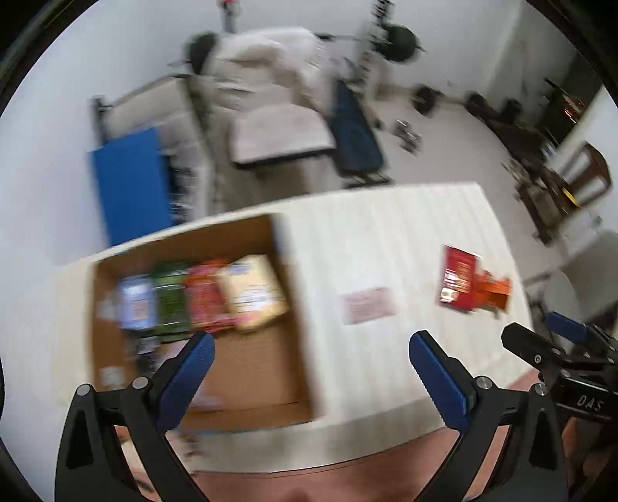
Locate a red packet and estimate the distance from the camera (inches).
column 458, row 278, 14 inches
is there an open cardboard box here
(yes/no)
yes
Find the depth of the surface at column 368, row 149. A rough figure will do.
48 inches
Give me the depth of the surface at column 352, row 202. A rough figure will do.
17 inches
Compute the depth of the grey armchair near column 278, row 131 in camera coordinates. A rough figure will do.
35 inches
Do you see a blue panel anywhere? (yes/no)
yes
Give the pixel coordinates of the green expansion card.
no green expansion card visible
